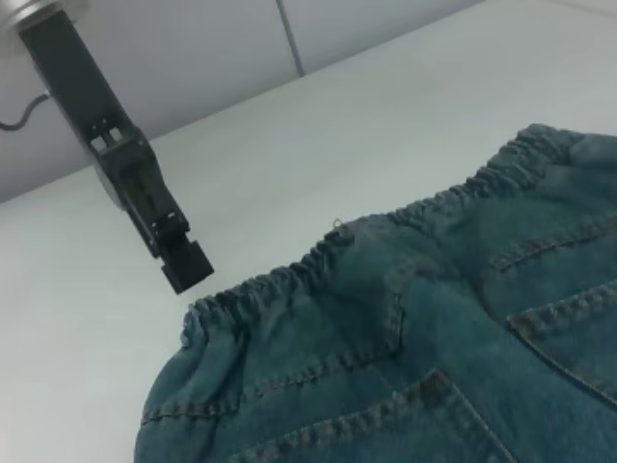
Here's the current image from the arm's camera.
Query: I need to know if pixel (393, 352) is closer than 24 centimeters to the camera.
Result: No.
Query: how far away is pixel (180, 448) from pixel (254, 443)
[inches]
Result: Just about 1.2 inches.
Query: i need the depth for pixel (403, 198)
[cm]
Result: About 64.2 centimeters from the camera.
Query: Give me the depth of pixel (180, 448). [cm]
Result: The depth is 42.9 centimeters.
